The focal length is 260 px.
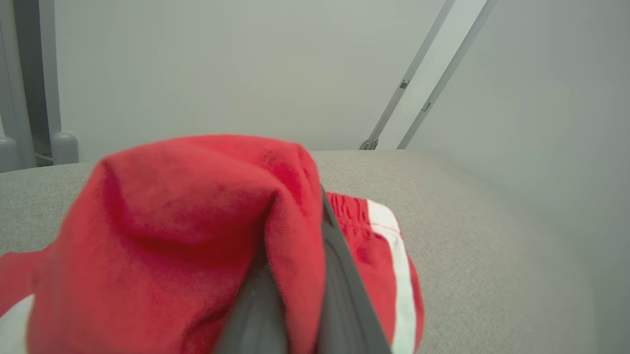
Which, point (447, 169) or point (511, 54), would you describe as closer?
point (447, 169)

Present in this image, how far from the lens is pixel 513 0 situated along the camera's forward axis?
0.771 metres

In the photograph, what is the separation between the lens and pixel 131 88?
462 mm

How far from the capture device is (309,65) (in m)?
0.688

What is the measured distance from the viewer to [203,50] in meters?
0.499

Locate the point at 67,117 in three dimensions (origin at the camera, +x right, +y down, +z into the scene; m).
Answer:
(-0.439, -0.106, 0.426)

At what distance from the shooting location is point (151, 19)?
41.5 cm

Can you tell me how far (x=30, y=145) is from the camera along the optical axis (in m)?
0.412

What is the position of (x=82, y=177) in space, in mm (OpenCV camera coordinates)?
(-244, 1, 255)

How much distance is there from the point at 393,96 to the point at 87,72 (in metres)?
0.964

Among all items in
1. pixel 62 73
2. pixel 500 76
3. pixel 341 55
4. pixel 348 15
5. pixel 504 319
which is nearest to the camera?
pixel 504 319

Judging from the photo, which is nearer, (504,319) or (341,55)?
(504,319)

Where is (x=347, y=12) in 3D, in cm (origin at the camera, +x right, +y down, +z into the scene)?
(8.3, -42.1, 65.3)

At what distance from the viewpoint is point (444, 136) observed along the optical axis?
0.993m

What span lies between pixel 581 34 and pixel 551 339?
0.783 m

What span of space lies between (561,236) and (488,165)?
0.308 metres

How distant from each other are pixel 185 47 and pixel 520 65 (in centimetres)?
92.0

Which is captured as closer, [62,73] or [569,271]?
[62,73]

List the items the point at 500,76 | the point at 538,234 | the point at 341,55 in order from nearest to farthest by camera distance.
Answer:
the point at 538,234
the point at 341,55
the point at 500,76

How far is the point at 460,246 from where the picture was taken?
38.7 centimetres

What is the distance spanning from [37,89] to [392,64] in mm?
928

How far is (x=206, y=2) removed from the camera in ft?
1.470

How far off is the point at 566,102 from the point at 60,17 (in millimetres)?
1112
